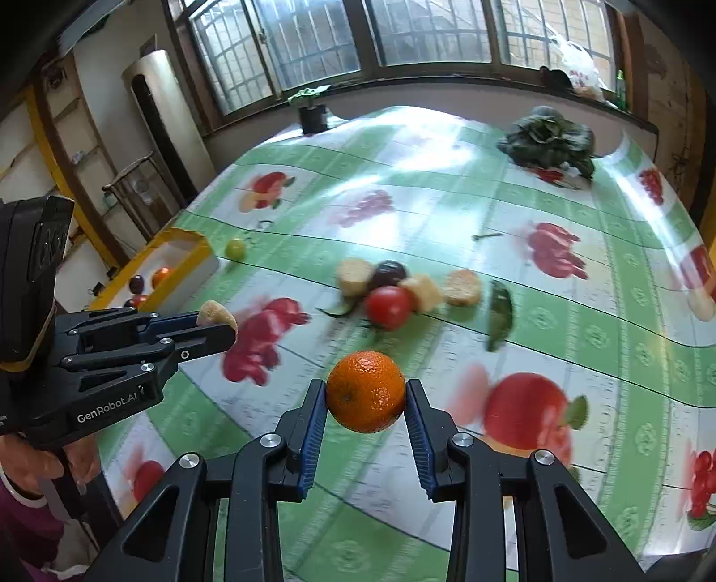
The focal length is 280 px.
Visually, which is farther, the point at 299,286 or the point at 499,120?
the point at 499,120

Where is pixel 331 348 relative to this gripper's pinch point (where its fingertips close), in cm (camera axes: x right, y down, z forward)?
(-2.2, -1.4, 6.9)

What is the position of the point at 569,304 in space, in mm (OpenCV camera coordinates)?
(167, -11, 173)

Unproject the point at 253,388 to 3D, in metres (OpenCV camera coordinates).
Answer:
(-0.079, 0.052, 0.189)

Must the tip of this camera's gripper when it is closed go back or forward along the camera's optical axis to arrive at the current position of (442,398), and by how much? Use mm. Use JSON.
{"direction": "forward", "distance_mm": 28}

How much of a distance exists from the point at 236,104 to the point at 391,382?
2.325m

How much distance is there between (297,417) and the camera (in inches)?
3.58

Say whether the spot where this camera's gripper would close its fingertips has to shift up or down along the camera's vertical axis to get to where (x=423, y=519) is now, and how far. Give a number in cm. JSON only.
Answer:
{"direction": "down", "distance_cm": 7.0}

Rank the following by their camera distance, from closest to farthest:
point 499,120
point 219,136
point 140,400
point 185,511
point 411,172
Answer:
point 185,511, point 140,400, point 411,172, point 499,120, point 219,136

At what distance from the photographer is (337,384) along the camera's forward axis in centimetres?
11.0

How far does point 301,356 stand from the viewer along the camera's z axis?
7.86 inches

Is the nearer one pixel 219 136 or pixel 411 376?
pixel 411 376

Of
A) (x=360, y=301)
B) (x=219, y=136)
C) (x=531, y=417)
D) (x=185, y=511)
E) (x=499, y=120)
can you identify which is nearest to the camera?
(x=185, y=511)

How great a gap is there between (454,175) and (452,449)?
36.9cm

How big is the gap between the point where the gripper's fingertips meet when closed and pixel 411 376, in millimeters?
53

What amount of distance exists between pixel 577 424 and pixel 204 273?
384 millimetres

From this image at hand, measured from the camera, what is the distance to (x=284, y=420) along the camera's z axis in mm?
90

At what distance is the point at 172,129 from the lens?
3.898 ft

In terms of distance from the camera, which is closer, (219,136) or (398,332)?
(398,332)

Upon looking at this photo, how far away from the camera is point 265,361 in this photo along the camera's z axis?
0.203 m

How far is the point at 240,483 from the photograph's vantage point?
5.8 cm

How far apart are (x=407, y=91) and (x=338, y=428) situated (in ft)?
4.461

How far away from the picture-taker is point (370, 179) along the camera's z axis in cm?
36.3

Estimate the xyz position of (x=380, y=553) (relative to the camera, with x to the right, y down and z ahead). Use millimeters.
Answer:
(11, 124, 106)

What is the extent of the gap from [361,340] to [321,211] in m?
0.211

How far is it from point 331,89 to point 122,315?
1.481 metres

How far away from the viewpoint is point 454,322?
190 millimetres
